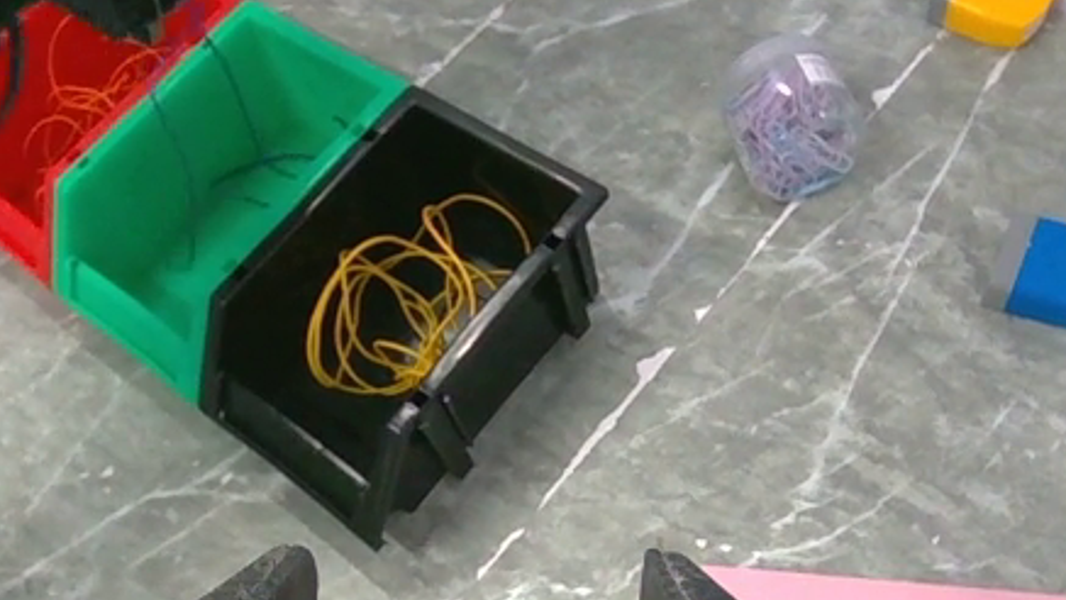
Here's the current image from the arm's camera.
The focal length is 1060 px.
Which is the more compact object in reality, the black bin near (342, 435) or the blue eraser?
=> The blue eraser
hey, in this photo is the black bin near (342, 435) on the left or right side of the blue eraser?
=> Left
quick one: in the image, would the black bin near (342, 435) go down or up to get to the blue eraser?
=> Up
